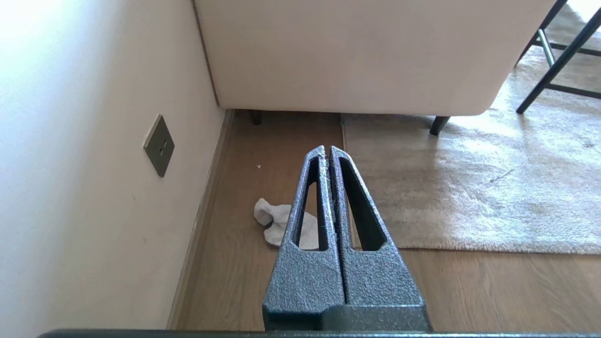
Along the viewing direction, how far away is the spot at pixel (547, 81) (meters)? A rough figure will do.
1.08 m.
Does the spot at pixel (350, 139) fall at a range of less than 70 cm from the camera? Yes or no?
No.
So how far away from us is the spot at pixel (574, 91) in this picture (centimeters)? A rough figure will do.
108 cm.
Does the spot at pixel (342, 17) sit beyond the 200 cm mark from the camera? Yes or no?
No.
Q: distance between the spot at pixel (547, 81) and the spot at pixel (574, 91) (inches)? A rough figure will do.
4 in.
